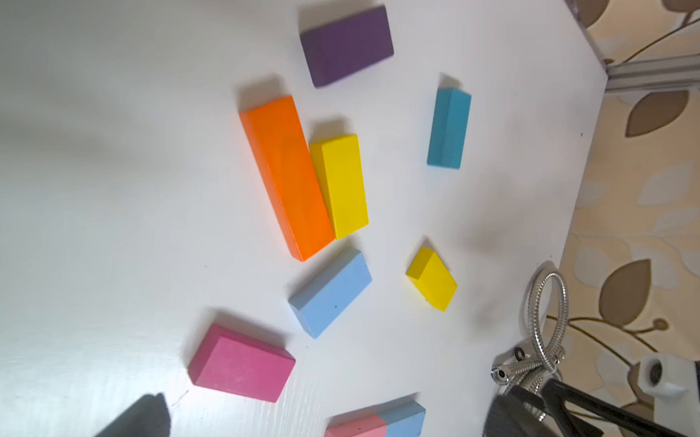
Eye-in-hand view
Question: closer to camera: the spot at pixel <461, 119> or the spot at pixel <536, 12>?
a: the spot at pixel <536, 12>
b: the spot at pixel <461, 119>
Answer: b: the spot at pixel <461, 119>

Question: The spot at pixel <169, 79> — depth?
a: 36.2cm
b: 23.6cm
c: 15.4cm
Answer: c: 15.4cm

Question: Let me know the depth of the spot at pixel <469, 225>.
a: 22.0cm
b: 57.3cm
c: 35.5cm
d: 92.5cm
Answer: c: 35.5cm

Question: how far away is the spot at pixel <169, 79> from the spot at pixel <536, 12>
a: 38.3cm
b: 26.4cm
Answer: a: 38.3cm

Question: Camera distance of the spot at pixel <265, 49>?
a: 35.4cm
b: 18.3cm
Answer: b: 18.3cm

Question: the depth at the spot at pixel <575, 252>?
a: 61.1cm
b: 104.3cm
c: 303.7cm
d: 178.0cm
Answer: a: 61.1cm

